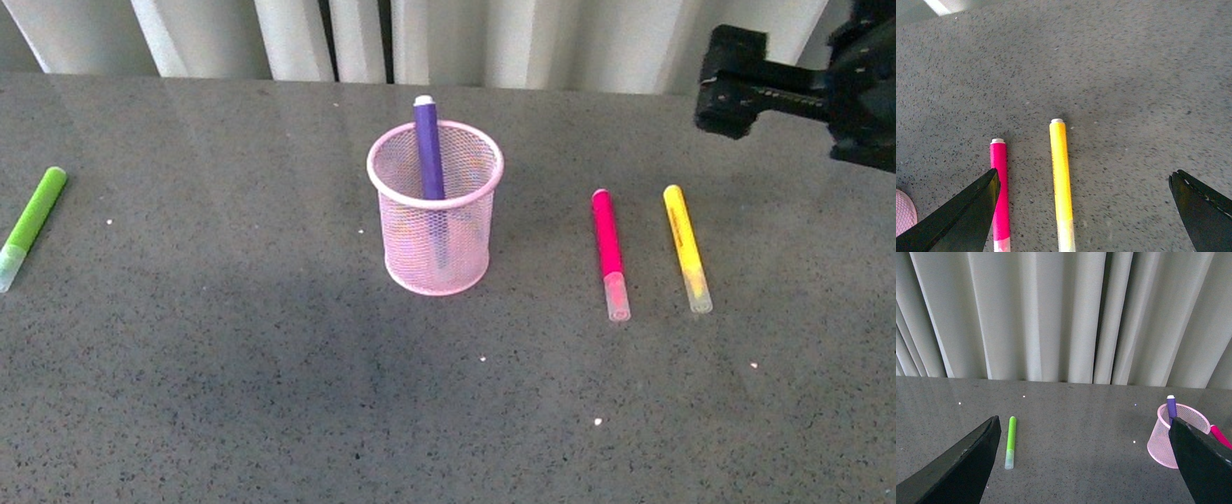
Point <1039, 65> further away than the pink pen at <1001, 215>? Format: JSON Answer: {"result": true}
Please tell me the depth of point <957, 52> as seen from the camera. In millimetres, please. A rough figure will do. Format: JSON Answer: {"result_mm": 252}
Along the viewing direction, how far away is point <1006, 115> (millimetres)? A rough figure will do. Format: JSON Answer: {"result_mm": 224}
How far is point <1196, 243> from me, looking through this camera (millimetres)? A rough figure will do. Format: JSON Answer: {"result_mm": 84}
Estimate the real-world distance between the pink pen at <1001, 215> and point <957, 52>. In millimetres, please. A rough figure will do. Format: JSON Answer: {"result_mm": 197}
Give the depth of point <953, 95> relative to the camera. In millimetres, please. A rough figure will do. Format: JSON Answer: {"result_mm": 239}
